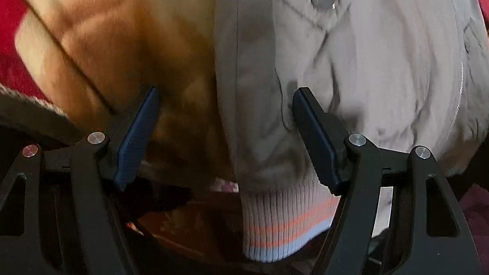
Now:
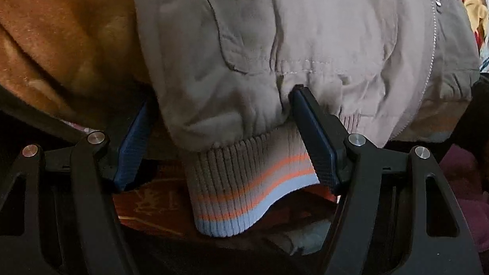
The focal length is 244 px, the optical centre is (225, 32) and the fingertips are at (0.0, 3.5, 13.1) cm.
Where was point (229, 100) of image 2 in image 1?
[286, 154]
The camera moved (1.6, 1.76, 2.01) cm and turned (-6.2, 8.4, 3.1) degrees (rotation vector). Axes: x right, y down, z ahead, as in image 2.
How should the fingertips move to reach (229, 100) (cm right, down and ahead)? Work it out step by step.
Match in image 1: (286, 154)
Lens distortion: too large to triangulate
Depth ≈ 9.6 cm
Right of the camera = (x − centre x) × depth / focal length = (229 − 225) × 9.6 / 244 = 0.2 cm
Down from the camera = (y − centre y) × depth / focal length = (100 − 32) × 9.6 / 244 = 2.7 cm
From the fingertips = (right, down, depth) − fingertips = (0.2, 2.7, 9.6) − (0.0, 3.5, 13.1) = (0.2, -0.8, -3.5) cm
Between the fingers? maybe
